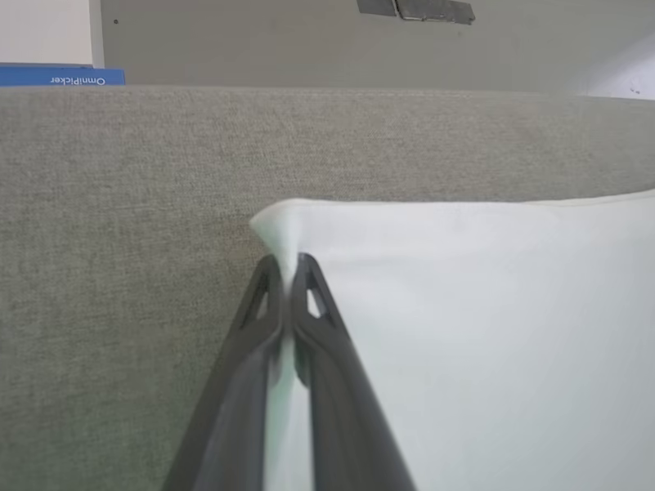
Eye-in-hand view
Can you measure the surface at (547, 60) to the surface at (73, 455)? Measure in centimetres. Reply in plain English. Measured point to point, the surface at (547, 60) and the surface at (73, 455) are 94.0 centimeters apart.
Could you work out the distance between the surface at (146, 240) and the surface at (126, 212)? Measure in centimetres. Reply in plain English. The surface at (146, 240) and the surface at (126, 212) are 1.1 centimeters apart.
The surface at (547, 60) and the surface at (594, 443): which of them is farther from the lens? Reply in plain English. Of the two, the surface at (547, 60) and the surface at (594, 443), the farther is the surface at (547, 60).
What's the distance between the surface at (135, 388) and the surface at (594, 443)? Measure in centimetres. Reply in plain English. From the surface at (135, 388) to the surface at (594, 443) it is 17.4 centimeters.
